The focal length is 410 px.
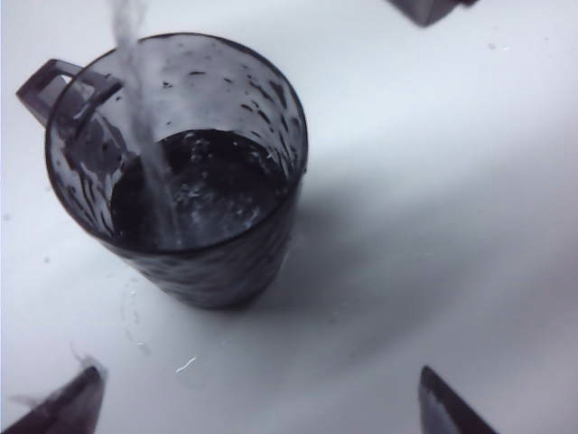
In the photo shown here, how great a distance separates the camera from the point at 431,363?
19.5 cm

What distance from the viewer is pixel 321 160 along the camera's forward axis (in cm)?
23.1

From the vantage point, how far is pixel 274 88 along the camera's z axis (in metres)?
0.14

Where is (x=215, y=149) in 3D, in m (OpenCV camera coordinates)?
(-0.037, -0.031, 0.187)

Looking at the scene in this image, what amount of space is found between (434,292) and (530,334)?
50mm

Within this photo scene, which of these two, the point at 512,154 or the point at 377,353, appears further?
the point at 512,154

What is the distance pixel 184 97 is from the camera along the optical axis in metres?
0.16

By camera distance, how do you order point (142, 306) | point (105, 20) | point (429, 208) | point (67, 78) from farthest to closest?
point (105, 20)
point (429, 208)
point (142, 306)
point (67, 78)

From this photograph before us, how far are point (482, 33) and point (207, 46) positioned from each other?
21.7cm

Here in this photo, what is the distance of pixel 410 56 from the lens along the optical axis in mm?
262

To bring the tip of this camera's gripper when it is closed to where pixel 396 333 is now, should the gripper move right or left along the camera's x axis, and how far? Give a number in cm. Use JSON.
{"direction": "right", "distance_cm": 5.7}

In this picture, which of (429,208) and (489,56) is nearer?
(429,208)

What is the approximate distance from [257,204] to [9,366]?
131 mm

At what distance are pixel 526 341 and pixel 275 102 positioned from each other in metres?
0.17

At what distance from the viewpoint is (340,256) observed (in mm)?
211

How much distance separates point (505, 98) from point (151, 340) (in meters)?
0.24

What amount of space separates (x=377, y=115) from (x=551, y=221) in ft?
0.37

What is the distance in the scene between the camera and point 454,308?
0.676 ft

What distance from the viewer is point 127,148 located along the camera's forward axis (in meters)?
0.16

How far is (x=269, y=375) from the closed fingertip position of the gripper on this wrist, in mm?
100

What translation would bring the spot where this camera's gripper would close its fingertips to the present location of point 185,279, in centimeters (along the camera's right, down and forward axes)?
(-2.6, -1.8, 3.5)

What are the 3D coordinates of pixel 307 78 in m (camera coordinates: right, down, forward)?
(0.007, -0.085, 0.250)

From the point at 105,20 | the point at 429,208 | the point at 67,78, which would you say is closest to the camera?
the point at 67,78

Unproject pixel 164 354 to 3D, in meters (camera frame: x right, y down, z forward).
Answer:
(-0.060, 0.062, 0.188)

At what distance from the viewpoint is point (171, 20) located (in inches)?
10.18

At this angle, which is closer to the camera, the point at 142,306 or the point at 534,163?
the point at 142,306

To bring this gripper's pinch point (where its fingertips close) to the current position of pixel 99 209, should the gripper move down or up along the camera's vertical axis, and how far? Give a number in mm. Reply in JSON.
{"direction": "up", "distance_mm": 41}
